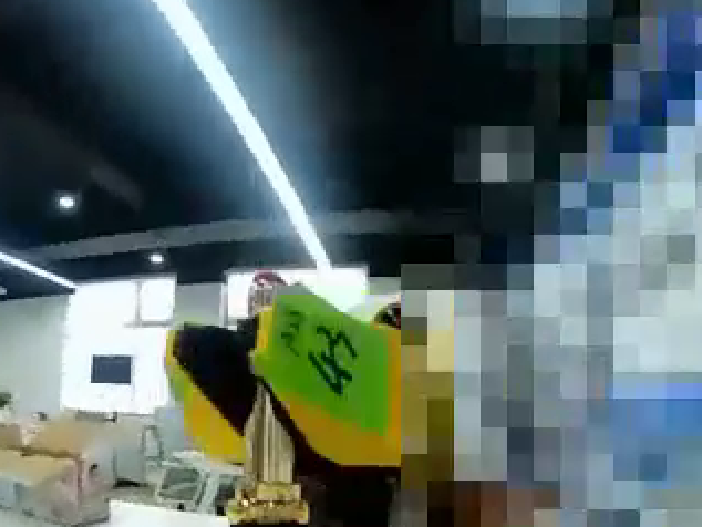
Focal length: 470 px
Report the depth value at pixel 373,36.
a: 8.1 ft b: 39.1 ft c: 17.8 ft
a
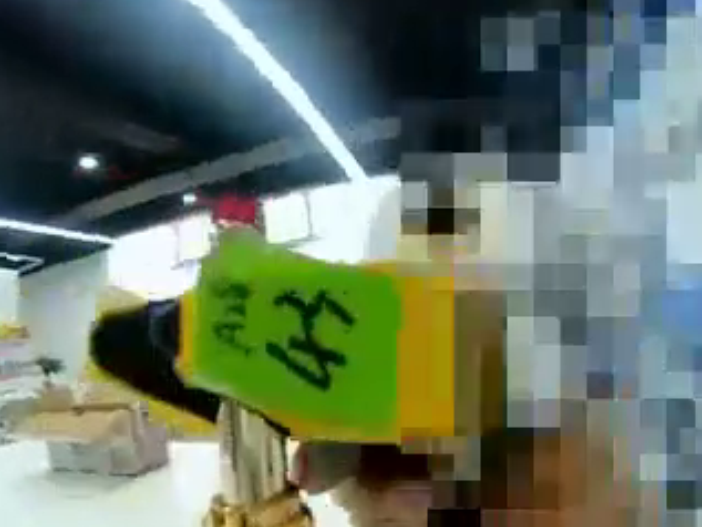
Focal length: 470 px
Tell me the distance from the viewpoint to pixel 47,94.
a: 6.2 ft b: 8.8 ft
b
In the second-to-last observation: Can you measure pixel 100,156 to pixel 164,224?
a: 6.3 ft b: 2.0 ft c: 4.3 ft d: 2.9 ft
c
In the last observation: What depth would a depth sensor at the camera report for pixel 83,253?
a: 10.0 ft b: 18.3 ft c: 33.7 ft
b
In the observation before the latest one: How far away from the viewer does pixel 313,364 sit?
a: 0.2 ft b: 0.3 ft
b
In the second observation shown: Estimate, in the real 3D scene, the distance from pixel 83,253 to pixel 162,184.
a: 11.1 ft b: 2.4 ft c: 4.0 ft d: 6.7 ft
d
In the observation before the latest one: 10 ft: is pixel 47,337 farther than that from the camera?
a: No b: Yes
b
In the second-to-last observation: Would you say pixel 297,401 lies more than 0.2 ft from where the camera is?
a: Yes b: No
a
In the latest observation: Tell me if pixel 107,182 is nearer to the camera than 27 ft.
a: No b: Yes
b
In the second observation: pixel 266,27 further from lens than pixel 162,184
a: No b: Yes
a
